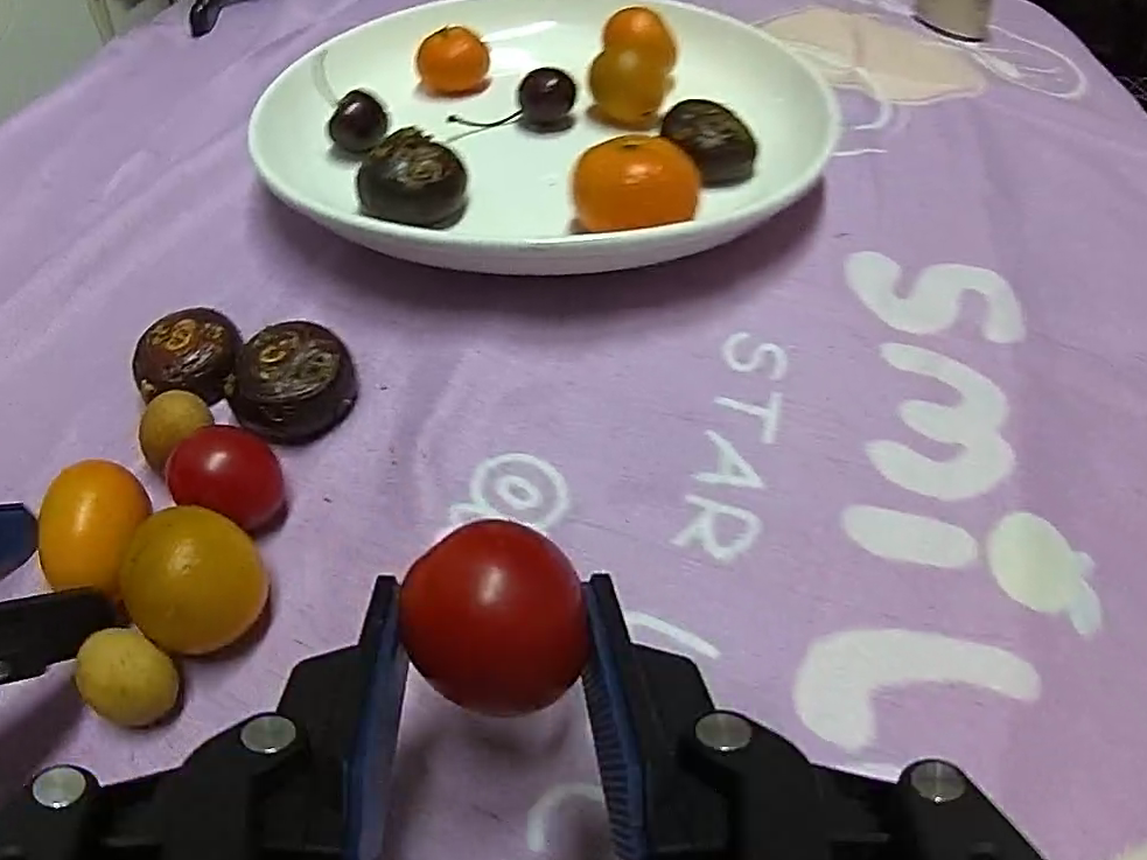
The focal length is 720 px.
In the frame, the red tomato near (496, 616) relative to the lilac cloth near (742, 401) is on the left.
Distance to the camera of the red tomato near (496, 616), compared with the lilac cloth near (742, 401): closer.
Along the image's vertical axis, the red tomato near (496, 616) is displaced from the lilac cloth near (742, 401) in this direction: down.
